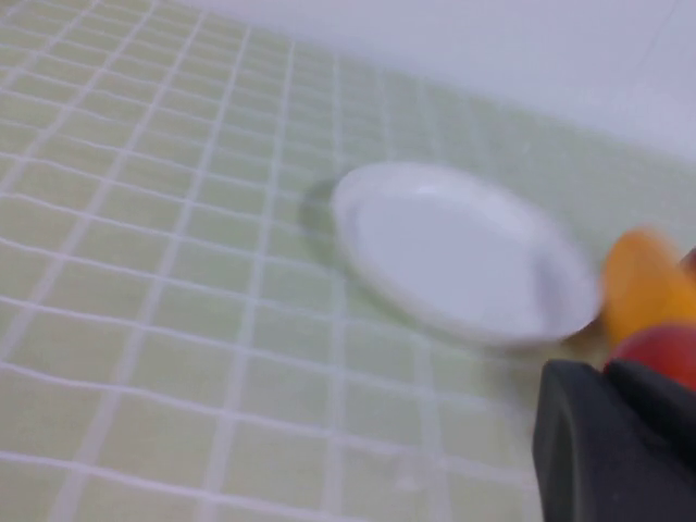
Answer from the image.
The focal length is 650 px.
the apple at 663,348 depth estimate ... 31.9 cm
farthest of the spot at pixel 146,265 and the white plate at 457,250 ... the white plate at 457,250
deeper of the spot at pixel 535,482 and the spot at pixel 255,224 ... the spot at pixel 255,224
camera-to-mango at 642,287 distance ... 39.4 cm
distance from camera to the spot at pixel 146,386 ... 28.2 cm
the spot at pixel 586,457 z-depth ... 7.9 cm
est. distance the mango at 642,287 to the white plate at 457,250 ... 11.7 cm
